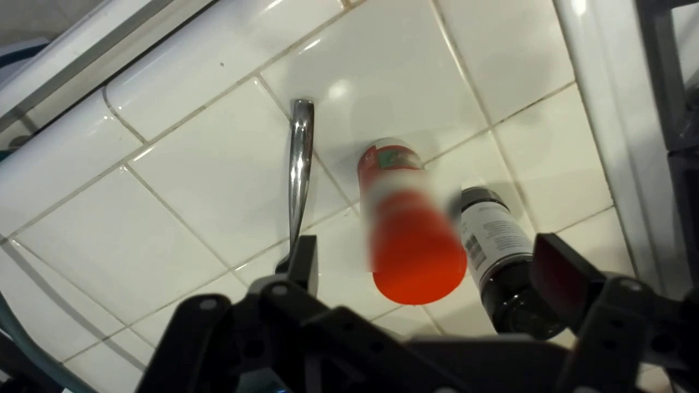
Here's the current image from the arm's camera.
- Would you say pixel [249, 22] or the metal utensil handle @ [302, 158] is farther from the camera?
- The metal utensil handle @ [302, 158]
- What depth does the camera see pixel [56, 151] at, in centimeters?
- 26.1 centimeters
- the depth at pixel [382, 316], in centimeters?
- 34.8 centimeters
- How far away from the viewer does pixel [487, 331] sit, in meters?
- 0.368 meters
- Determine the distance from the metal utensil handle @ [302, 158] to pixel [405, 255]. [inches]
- 4.7 inches
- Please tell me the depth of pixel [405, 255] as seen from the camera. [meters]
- 0.173 meters
